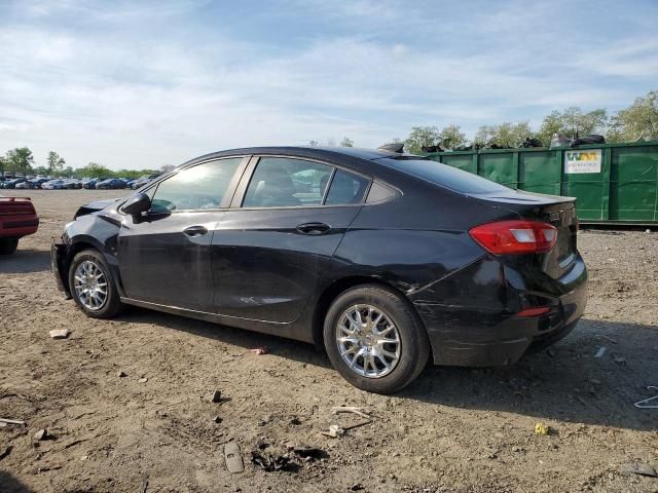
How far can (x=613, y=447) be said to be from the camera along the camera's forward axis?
9.48ft

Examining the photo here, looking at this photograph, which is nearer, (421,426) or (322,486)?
(322,486)

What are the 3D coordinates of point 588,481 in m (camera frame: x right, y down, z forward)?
(1.27, 1.15, 2.57)

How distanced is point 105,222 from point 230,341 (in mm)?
1731

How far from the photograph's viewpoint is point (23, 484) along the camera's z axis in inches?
100

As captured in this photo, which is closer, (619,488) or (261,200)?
(619,488)

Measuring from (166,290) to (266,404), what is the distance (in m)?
1.66

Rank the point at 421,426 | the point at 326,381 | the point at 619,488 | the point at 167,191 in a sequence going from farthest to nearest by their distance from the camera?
the point at 167,191 > the point at 326,381 > the point at 421,426 > the point at 619,488

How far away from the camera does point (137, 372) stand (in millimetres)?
3963

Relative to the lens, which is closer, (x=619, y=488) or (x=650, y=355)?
(x=619, y=488)

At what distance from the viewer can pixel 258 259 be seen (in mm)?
3951

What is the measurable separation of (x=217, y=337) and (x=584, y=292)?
3029 mm

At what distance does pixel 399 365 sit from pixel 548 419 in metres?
0.95

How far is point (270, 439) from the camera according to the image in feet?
9.82

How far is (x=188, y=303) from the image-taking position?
4449 millimetres

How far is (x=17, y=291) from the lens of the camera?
21.6 ft

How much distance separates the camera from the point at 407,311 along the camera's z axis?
11.0ft

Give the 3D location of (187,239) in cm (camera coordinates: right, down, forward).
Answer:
(-117, -6, 438)

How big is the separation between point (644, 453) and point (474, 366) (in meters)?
0.98

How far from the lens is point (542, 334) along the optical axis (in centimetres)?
322

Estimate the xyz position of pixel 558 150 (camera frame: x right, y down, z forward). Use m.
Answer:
(5.61, -2.35, 12.88)

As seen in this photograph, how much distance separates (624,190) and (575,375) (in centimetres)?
1024

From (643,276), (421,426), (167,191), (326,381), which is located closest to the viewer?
(421,426)
